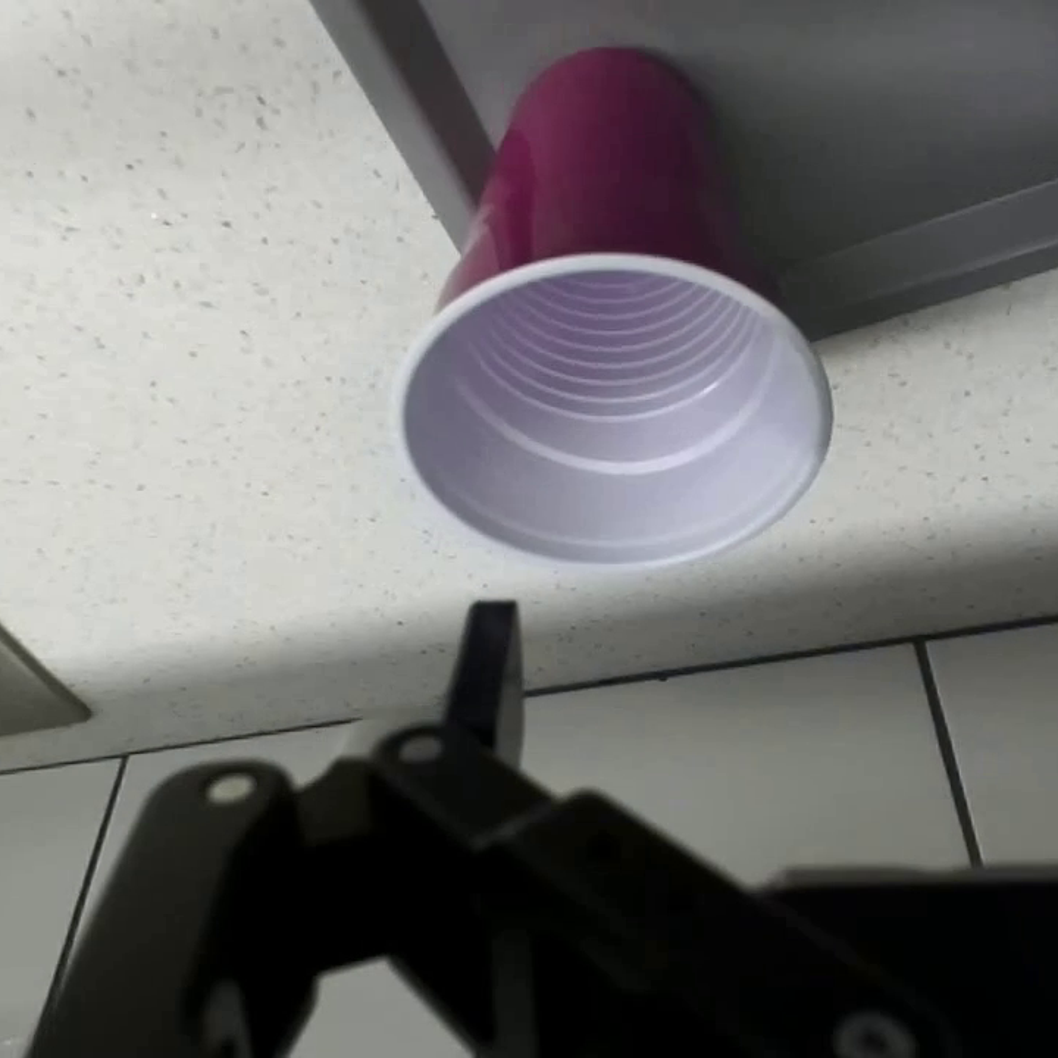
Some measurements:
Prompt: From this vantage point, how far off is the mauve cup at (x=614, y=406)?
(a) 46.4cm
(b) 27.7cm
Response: (b)

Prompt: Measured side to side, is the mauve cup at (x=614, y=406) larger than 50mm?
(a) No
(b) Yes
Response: (b)

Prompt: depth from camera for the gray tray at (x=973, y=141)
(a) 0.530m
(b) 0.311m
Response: (b)

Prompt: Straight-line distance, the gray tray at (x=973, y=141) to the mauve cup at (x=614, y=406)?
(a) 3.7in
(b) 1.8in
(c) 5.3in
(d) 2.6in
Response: (c)

